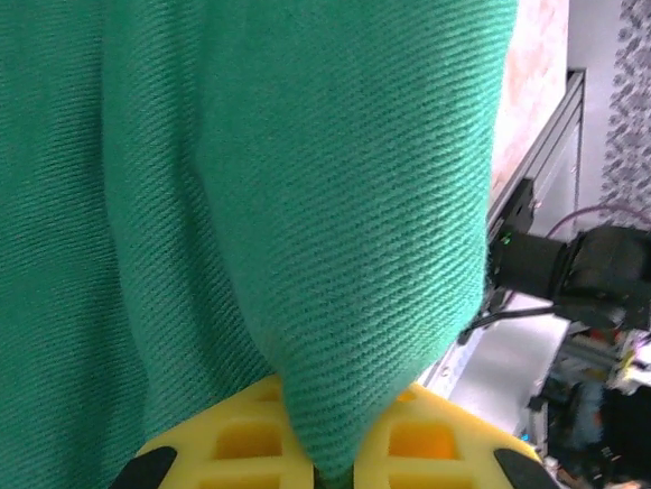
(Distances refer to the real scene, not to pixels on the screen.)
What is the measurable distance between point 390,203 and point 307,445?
36 mm

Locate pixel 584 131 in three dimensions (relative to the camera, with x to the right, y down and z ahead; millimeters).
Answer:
(381, -166, 636)

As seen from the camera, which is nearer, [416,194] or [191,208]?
[416,194]

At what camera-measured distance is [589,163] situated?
0.67 meters

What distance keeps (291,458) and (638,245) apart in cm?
40.2

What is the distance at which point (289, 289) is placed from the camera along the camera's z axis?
0.07 metres

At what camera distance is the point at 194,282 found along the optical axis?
0.306 feet

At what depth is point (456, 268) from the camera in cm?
6.4

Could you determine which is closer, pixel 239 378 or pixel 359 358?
pixel 359 358

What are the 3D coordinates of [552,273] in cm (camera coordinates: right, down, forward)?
(21.1, 2.6, 40.4)

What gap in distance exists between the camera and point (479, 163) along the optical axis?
0.06 meters

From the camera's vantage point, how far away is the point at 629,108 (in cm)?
57.7

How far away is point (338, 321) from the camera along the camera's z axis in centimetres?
6.3

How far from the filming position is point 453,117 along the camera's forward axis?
0.06m

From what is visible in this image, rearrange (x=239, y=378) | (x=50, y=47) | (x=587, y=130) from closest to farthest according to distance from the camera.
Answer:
1. (x=239, y=378)
2. (x=50, y=47)
3. (x=587, y=130)

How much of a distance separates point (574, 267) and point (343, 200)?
38.6 centimetres

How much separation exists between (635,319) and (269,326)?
391 mm

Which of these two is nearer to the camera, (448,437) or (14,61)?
(448,437)

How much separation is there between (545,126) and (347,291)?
54.3cm

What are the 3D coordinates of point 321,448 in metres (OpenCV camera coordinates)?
(-0.001, 0.028, 0.061)

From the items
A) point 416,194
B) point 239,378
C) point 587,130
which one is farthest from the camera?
point 587,130

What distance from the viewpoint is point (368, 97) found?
64 mm

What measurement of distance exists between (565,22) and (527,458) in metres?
0.56
